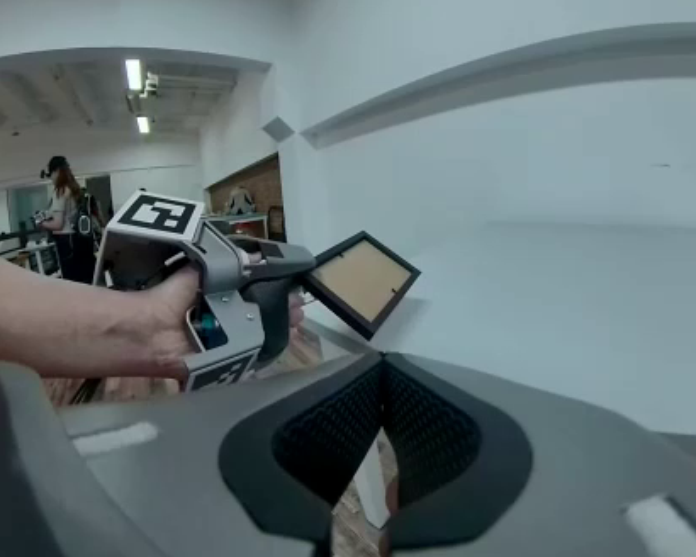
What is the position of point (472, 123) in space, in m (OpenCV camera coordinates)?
(0.575, -0.720, 0.963)

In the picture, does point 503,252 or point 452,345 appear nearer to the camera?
point 452,345

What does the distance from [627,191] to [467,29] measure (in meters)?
0.931

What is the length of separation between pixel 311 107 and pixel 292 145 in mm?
374

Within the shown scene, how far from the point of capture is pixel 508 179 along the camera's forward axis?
0.926 meters

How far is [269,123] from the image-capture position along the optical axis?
6.235 ft

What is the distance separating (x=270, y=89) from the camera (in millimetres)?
1754

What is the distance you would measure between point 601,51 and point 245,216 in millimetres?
3441

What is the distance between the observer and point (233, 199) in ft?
10.936

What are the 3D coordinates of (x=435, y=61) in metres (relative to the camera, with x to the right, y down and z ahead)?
(0.370, -0.968, 0.853)

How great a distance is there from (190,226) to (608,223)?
120.5cm

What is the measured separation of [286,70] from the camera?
1686mm

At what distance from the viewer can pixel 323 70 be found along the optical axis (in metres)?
1.451

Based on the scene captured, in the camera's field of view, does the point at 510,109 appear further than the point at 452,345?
Yes

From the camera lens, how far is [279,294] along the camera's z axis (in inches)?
9.69

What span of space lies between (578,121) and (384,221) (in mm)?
1208

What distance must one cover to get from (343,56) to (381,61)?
0.370 metres

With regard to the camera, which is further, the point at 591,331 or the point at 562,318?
the point at 562,318

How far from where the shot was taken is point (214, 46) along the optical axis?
1364 millimetres

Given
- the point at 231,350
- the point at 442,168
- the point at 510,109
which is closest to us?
the point at 231,350

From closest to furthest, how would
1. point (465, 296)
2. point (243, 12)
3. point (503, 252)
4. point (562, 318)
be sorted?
1. point (562, 318)
2. point (465, 296)
3. point (503, 252)
4. point (243, 12)

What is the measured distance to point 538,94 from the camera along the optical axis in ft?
2.258

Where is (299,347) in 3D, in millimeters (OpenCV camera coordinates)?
(-307, 435, 1639)
